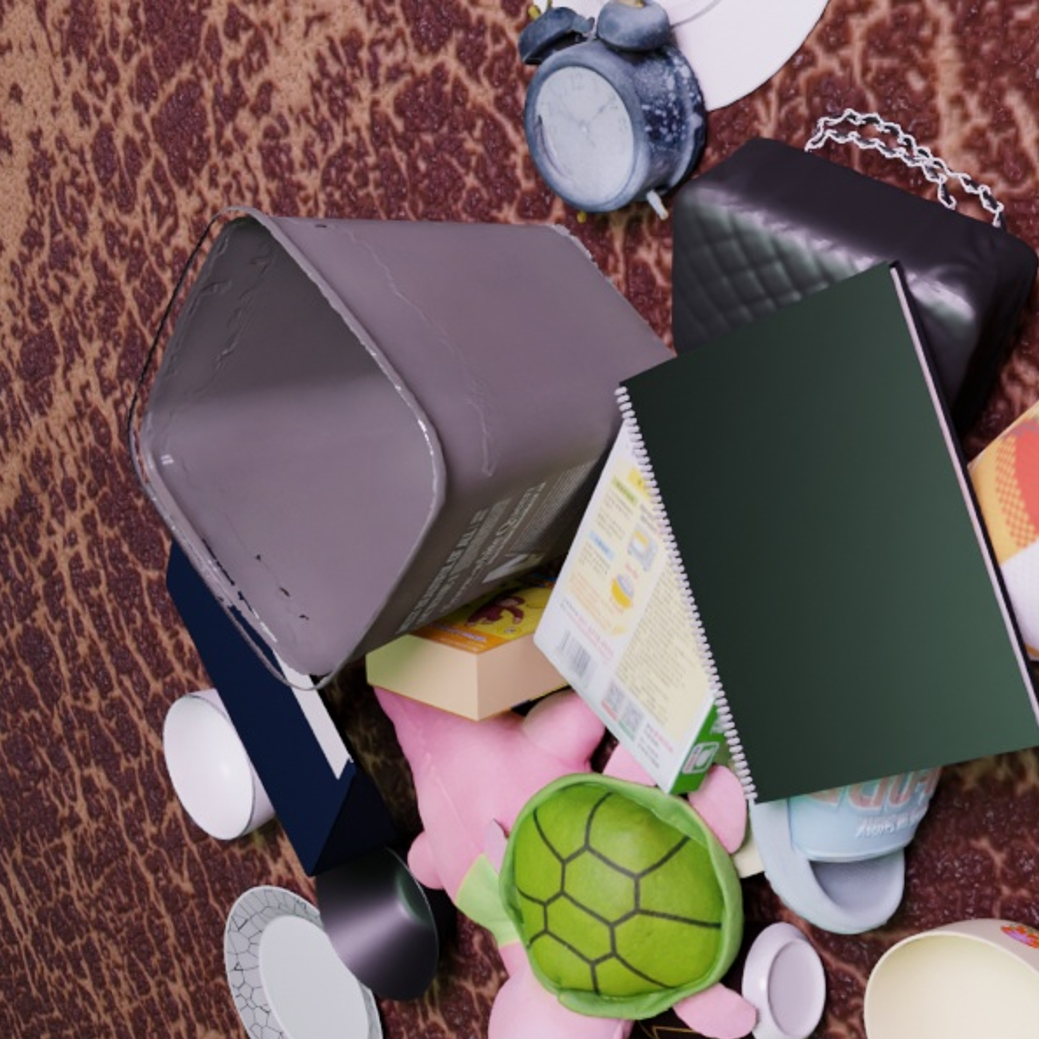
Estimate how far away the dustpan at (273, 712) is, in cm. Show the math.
Opposite edges: (177, 545), (342, 865)
Physical size ≈ 23.8 cm
Size in pixels = √((342 - 177)² + (865 - 545)²) = 360 px
Focal length ≈ 1610 px
Distance from the camera = focal length · physical size / size in pixels = 1610 · 23.8 / 360 = 106.4 cm
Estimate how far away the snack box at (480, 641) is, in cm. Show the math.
Opposite edges: (365, 673), (552, 589)
Physical size ≈ 12.0 cm
Size in pixels = √((552 - 365)² + (673 - 589)²) = 205 px
Distance from the camera = focal length · physical size / size in pixels = 1610 · 12.0 / 205 = 94.2 cm
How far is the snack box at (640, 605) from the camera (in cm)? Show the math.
Opposite edges: (597, 486), (695, 790)
Physical size ≈ 16.0 cm
Size in pixels = √((695 - 597)² + (790 - 486)²) = 319 px
Distance from the camera = focal length · physical size / size in pixels = 1610 · 16.0 / 319 = 80.8 cm
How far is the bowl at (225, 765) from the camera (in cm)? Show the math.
Opposite edges: (177, 699), (243, 836)
Physical size ≈ 11.4 cm
Size in pixels = √((243 - 177)² + (836 - 699)²) = 152 px
Distance from the camera = focal length · physical size / size in pixels = 1610 · 11.4 / 152 = 120.8 cm
